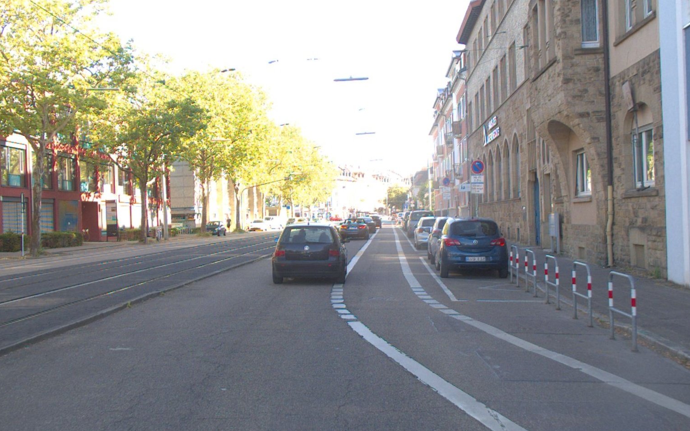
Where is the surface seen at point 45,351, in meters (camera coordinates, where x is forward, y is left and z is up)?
(8.47, 3.49, -1.52)

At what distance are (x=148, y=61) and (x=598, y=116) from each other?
129 feet

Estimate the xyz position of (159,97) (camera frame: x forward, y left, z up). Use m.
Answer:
(50.08, 12.77, 7.74)

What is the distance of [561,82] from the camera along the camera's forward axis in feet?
64.5

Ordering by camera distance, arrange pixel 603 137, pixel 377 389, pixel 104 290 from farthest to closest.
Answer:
pixel 603 137 → pixel 104 290 → pixel 377 389

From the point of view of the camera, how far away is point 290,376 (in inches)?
277

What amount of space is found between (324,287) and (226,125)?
52.9m

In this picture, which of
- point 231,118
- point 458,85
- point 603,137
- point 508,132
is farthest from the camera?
point 231,118

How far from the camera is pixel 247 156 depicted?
69736 mm

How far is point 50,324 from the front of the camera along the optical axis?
977cm

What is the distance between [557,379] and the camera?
23.0 feet

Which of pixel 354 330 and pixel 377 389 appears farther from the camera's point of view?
pixel 354 330

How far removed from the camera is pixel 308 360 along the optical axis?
7743 millimetres

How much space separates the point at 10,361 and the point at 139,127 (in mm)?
43194

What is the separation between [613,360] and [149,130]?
44618mm

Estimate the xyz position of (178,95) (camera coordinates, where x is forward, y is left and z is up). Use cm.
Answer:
(5370, 1228, 844)

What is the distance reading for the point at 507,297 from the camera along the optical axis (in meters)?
13.8

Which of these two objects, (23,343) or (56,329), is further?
(56,329)

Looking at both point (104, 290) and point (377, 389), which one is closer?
point (377, 389)

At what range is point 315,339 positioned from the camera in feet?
30.0

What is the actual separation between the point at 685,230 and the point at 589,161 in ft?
25.6

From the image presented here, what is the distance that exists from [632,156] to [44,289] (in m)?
14.0

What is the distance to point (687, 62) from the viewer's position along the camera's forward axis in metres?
13.9
